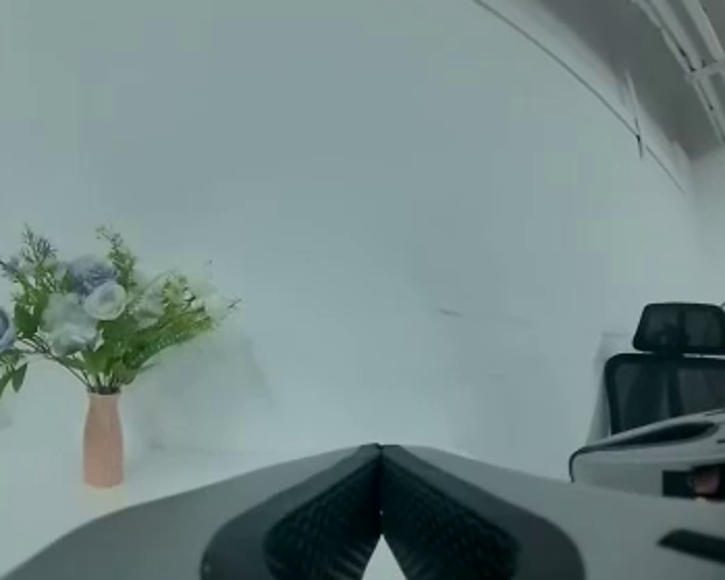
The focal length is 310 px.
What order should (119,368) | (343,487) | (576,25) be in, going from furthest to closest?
1. (576,25)
2. (119,368)
3. (343,487)

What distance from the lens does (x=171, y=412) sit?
0.479 metres

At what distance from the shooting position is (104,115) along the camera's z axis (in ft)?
1.477

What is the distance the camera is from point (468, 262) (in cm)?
72.8

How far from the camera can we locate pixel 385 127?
2.182ft

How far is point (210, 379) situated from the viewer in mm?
509

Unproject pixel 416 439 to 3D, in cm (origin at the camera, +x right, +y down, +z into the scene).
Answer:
(11.7, 33.2, 64.8)

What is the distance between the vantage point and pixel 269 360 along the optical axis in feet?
1.802

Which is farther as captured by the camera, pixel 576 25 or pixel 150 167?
pixel 576 25

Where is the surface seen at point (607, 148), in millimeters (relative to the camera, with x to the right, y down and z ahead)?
(1064, -620, 1079)

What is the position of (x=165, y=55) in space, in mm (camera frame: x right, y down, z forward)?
(-406, -475, 490)

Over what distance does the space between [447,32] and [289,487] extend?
3.676ft

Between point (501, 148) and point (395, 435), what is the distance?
808mm

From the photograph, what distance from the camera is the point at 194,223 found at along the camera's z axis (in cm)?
51.2

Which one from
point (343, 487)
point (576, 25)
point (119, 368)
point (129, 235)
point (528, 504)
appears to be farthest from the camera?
point (576, 25)

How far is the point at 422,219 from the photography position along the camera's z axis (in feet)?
2.248

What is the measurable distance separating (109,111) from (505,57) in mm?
1145

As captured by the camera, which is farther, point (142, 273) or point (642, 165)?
point (642, 165)

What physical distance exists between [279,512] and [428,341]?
635mm

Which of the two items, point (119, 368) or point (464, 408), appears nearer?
point (119, 368)

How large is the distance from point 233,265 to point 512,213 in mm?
712

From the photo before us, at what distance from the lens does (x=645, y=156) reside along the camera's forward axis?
126.9cm

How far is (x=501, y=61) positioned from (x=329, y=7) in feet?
1.946
